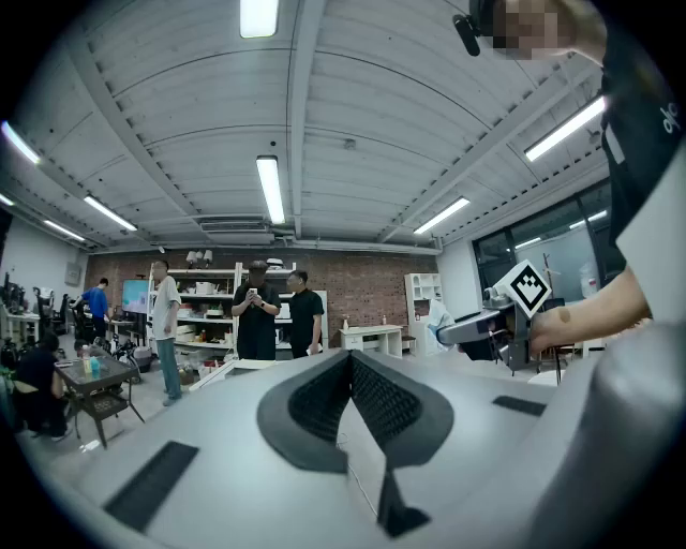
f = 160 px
1. Based on this photo, what's the distance between pixel (213, 325) and pixel (198, 254)?
(A) 0.64 m
(B) 1.38 m
(C) 2.98 m
(D) 0.30 m
(B)
2. Tell me which of pixel (374, 234) and pixel (327, 147) sits nearer to the lens.
(A) pixel (327, 147)
(B) pixel (374, 234)
(A)
3. how far away is pixel (473, 352) from the camera in this shot
(A) 0.21 m
(B) 0.42 m
(A)
4. What depth does the camera see pixel (432, 283) at?
(A) 2.24 m
(B) 3.84 m
(B)
5. Is the gap between the camera and pixel (213, 325) smaller than 1 m?
(A) No
(B) Yes
(A)
6. depth from camera for pixel (373, 245)
(A) 3.47 m
(B) 11.55 m
(C) 7.73 m
(D) 5.18 m
(A)
